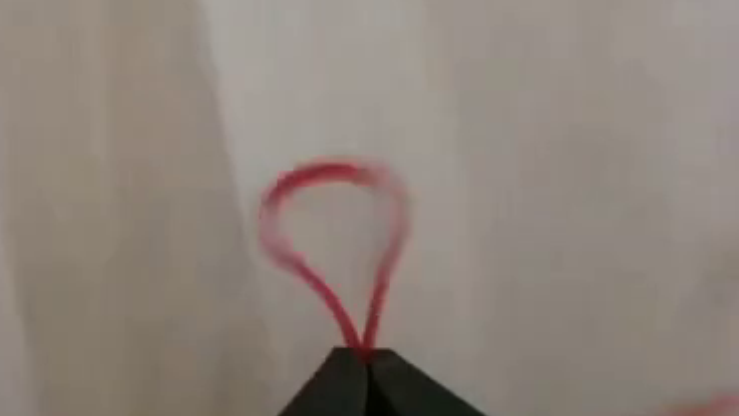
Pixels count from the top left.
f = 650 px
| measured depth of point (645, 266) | 5.7 in |
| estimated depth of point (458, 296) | 5.4 in |
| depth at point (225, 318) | 5.1 in |
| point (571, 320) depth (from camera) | 5.5 in |
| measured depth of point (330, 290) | 5.2 in |
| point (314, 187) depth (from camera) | 5.4 in |
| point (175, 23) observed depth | 5.5 in |
